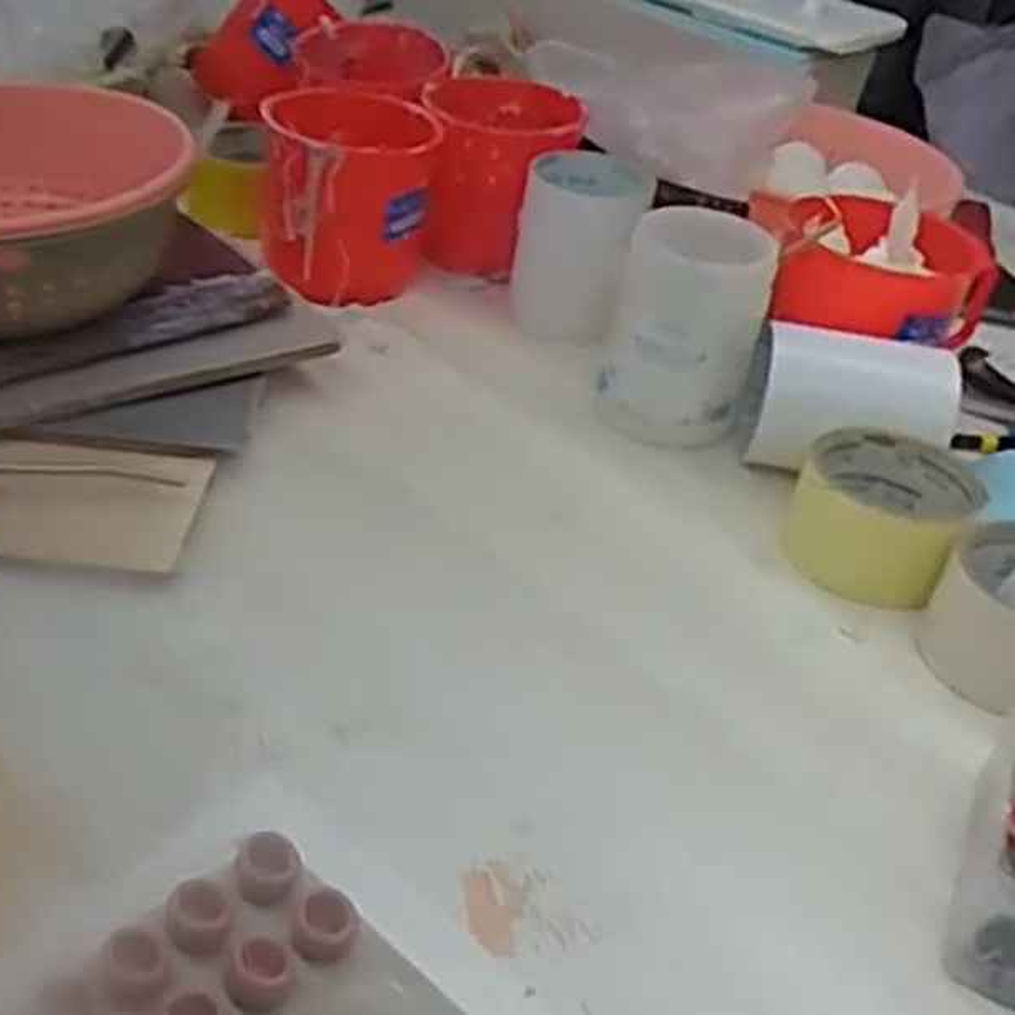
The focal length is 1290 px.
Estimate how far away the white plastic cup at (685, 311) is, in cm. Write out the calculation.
Edges: (712, 210), (658, 446)
True size ≈ 14.2 cm
Size in the image = √((712 - 658)² + (446 - 210)²) = 242 px
Distance from the camera = focal length × true size / size in the image = 1290 × 14.2 / 242 = 75.7 cm
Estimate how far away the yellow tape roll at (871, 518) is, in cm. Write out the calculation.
Edges: (795, 483), (952, 549)
True size ≈ 9.0 cm
Size in the image = √((952 - 795)² + (549 - 483)²) = 170 px
Distance from the camera = focal length × true size / size in the image = 1290 × 9.0 / 170 = 68.3 cm
